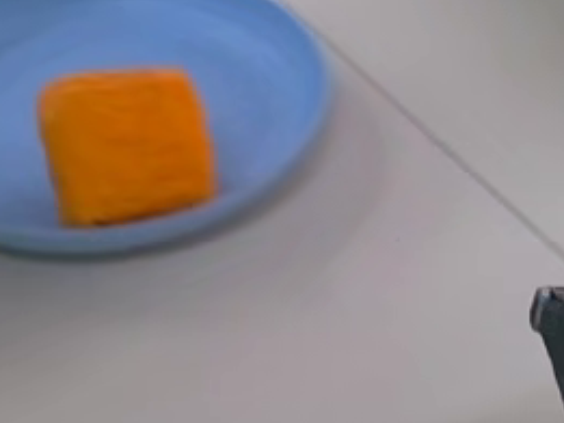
Q: What's the difference between how far the point at (173,83) is and how far the point at (264,402) is from the camera? Measure in inches.
A: About 1.6 inches
Q: What's the difference between how far the point at (474,124) is and how far the point at (193,121) is from the camera? Measure in inches.
A: About 3.1 inches
Q: What's the depth to the point at (338,188)? Measure in inches.
A: About 13.5 inches
Q: Quick one: depth of the point at (152,311)? Measure in inches.
A: About 11.2 inches
Q: How far into the scene is the point at (439,242), counting from the camera? Measure in inches.
A: About 12.7 inches
Q: What is the distance between the point at (338,188) and the point at (264,402), measured point to point? Measure in inches.
A: About 4.3 inches
